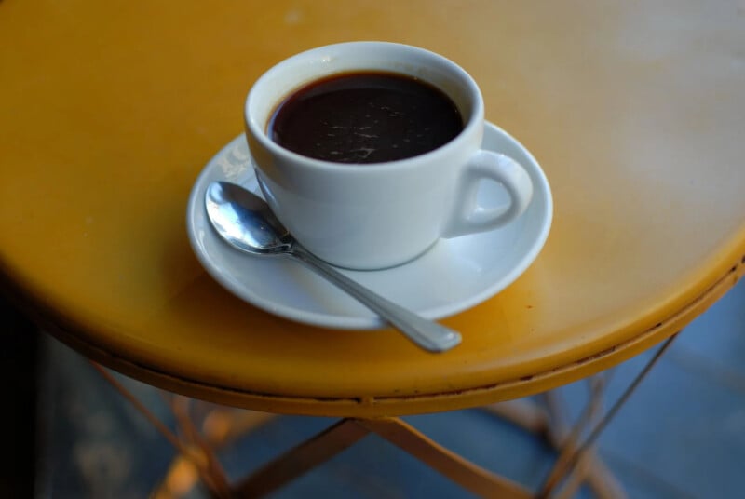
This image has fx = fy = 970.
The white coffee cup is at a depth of 35.7 cm.
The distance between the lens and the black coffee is 40.2 cm.
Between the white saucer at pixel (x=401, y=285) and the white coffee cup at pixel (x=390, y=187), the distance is 4.4 cm.
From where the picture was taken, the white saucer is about 38.0 cm away.
